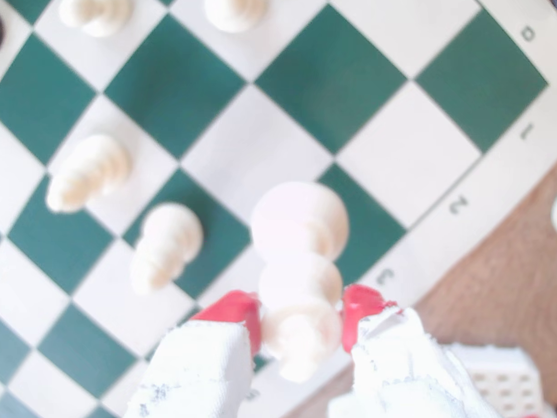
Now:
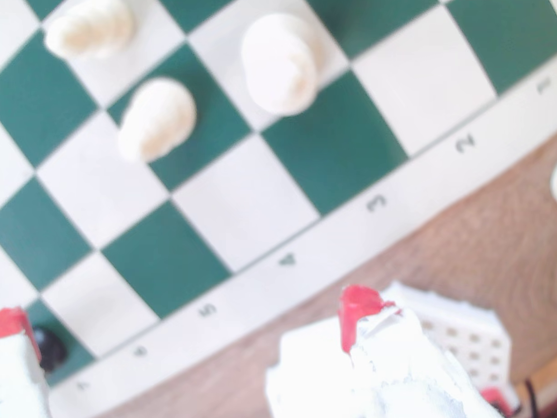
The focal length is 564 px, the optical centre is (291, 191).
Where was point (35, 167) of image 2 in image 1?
[69, 294]
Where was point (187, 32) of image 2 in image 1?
[178, 158]
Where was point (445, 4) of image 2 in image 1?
[414, 79]
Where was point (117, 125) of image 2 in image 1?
[133, 251]
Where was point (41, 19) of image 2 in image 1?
[45, 164]
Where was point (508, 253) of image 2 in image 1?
[522, 293]
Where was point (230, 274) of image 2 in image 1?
[267, 362]
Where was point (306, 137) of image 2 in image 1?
hidden
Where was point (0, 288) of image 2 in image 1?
[62, 400]
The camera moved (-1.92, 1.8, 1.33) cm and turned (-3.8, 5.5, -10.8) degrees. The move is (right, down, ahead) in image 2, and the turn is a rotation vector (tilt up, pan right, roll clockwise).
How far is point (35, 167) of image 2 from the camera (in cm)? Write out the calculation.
Same point in image 1: (69, 294)
Lens distortion: too large to triangulate
Estimated depth ≈ 18.6 cm
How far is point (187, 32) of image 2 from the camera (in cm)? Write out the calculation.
Same point in image 1: (178, 158)
Lens distortion: too large to triangulate
Estimated depth ≈ 17.1 cm
